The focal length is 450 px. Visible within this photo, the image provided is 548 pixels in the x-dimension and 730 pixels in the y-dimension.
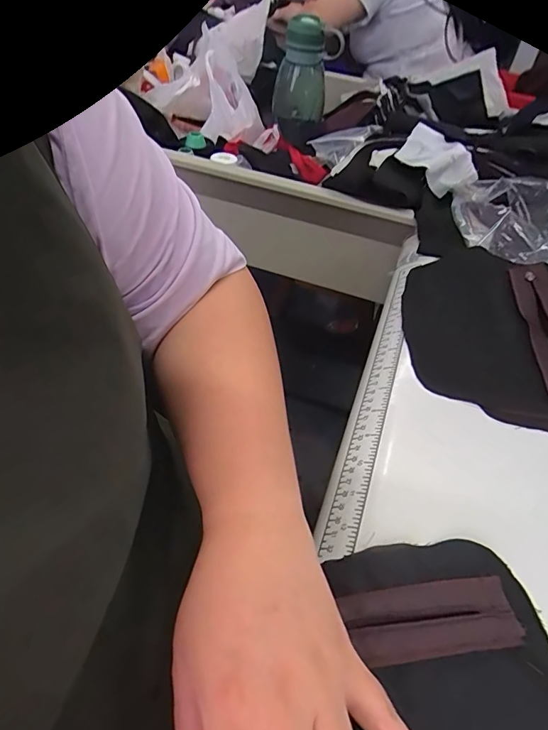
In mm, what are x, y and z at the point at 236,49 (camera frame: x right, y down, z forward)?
(-70, -593, 835)

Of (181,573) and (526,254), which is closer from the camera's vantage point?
(181,573)

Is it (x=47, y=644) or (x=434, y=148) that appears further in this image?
(x=434, y=148)

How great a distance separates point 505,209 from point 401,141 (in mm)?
190

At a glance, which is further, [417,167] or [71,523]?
[417,167]

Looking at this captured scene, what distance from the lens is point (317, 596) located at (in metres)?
0.219

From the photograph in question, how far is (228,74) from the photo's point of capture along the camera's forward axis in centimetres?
75.6

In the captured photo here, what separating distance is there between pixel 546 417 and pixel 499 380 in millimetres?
52

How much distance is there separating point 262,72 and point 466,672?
41.79 inches

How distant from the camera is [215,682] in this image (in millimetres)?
184

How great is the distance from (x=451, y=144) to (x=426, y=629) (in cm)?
55.0

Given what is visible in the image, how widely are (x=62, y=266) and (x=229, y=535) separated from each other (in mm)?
148

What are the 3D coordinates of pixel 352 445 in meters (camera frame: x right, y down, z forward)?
(0.060, 0.061, 0.338)

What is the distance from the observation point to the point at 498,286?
17.49 inches

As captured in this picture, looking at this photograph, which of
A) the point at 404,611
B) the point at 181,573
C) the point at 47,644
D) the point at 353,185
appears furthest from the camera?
the point at 353,185

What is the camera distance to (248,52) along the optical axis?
0.821 meters

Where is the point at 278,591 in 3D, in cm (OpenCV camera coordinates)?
(0.2, 10.6, 20.9)

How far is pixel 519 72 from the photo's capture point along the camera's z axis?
2.182 meters

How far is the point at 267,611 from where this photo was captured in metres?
0.200

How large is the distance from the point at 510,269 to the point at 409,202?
5.84 inches

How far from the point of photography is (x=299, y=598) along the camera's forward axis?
21.2 centimetres

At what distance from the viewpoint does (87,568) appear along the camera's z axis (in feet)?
0.676

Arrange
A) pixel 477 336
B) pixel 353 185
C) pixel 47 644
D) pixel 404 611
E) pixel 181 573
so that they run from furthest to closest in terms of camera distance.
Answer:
1. pixel 353 185
2. pixel 477 336
3. pixel 181 573
4. pixel 404 611
5. pixel 47 644
